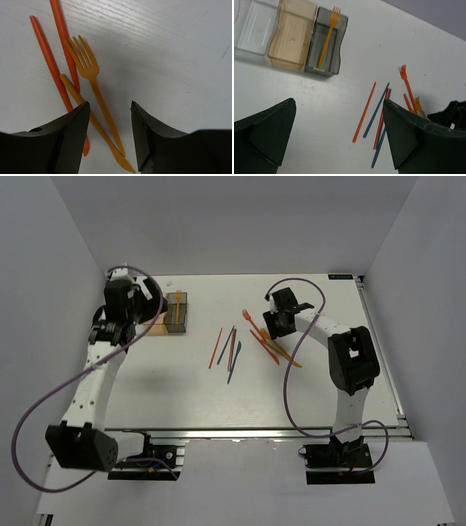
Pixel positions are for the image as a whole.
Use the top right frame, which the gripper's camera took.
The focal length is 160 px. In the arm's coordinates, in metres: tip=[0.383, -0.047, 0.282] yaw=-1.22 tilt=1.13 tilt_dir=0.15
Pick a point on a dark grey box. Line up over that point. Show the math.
Dark grey box: pixel (327, 61)
Spot straight below the gripper: (301, 111)
Gap right in the image ≈ 0.060 m
Gap up in the image ≈ 0.138 m
Image right, in the arm's axes = (cos(yaw), sin(yaw)) = (cos(-1.22), sin(-1.22)) = (0.344, -0.939)
Image up, in the arm's axes = (-sin(yaw), cos(yaw)) = (0.939, 0.344)
Move = gap right × image right + gap up × image up = 0.060 × (0.344, -0.939) + 0.138 × (0.939, 0.344) = (0.150, -0.009) m
Goal = tip + move = (0.383, -0.047) + (0.150, -0.009) = (0.533, -0.056) m
Distance to move = √(0.150² + (-0.009)²) = 0.150 m
Lined up to begin with (within 0.02 m)? 0.150 ≥ 0.02, so no
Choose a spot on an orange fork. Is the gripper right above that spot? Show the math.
Orange fork: pixel (327, 39)
Spot straight below the gripper: (301, 111)
Gap right in the image ≈ 0.049 m
Gap up in the image ≈ 0.183 m
Image right, in the arm's axes = (cos(yaw), sin(yaw)) = (cos(-1.22), sin(-1.22)) = (0.344, -0.939)
Image up, in the arm's axes = (-sin(yaw), cos(yaw)) = (0.939, 0.344)
Move = gap right × image right + gap up × image up = 0.049 × (0.344, -0.939) + 0.183 × (0.939, 0.344) = (0.189, 0.017) m
Goal = tip + move = (0.383, -0.047) + (0.189, 0.017) = (0.572, -0.030) m
Distance to move = √(0.189² + 0.017²) = 0.190 m
Lined up (within 0.02 m)? 0.190 ≥ 0.02, so no
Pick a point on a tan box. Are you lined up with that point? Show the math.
Tan box: pixel (293, 31)
Spot straight below the gripper: (301, 111)
Gap right in the image ≈ -0.035 m
Gap up in the image ≈ 0.211 m
Image right, in the arm's axes = (cos(yaw), sin(yaw)) = (cos(-1.22), sin(-1.22)) = (0.344, -0.939)
Image up, in the arm's axes = (-sin(yaw), cos(yaw)) = (0.939, 0.344)
Move = gap right × image right + gap up × image up = -0.035 × (0.344, -0.939) + 0.211 × (0.939, 0.344) = (0.186, 0.105) m
Goal = tip + move = (0.383, -0.047) + (0.186, 0.105) = (0.569, 0.058) m
Distance to move = √(0.186² + 0.105²) = 0.214 m
Lined up (within 0.02 m)? 0.214 ≥ 0.02, so no
